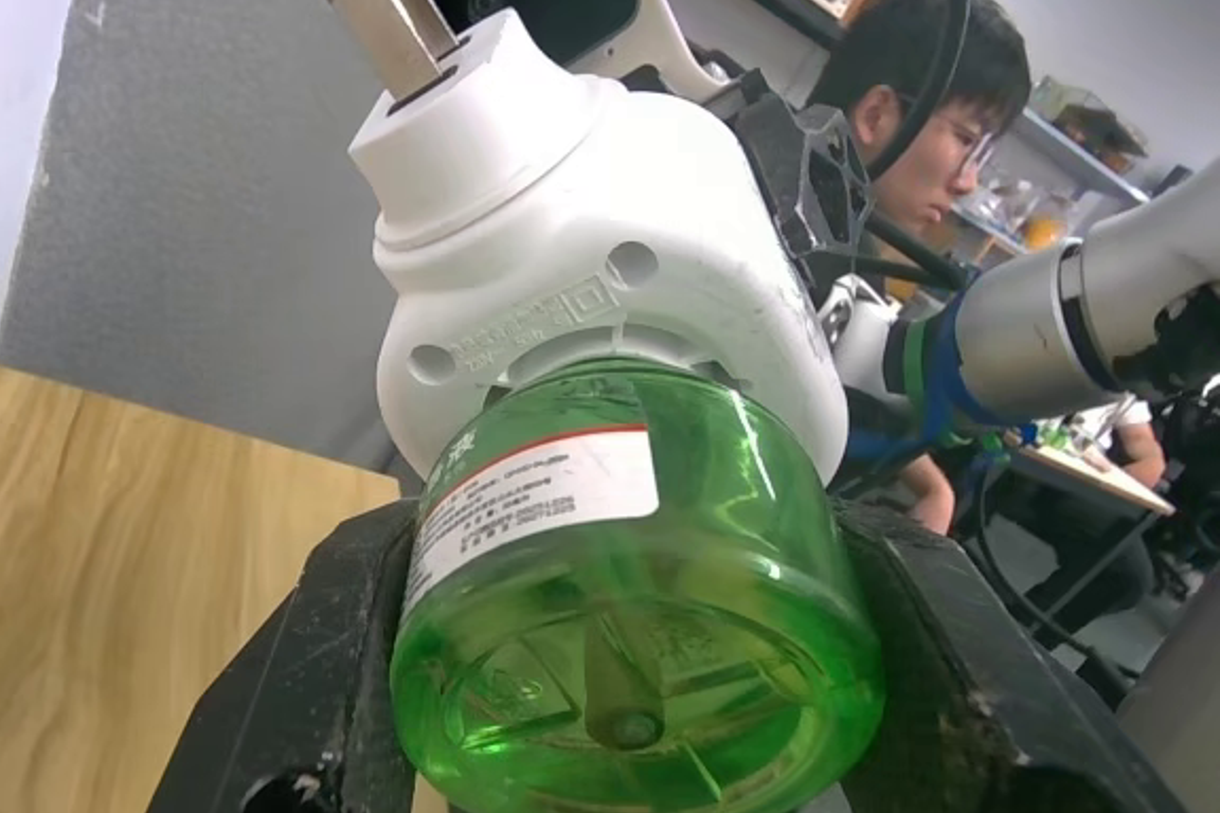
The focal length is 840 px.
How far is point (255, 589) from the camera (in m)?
0.439
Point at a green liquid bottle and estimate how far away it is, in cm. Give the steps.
Position in the image: (638, 595)
Opposite edges: (409, 568), (879, 646)
Size in the image = sqrt((879 - 409)**2 + (646 - 568)**2) = 476 px
Real size ~ 4.0 cm
Depth = focal length * real size / size in the image = 840 * 4.0 / 476 = 7.1 cm
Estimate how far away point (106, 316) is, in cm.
71.2
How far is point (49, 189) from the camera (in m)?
0.639
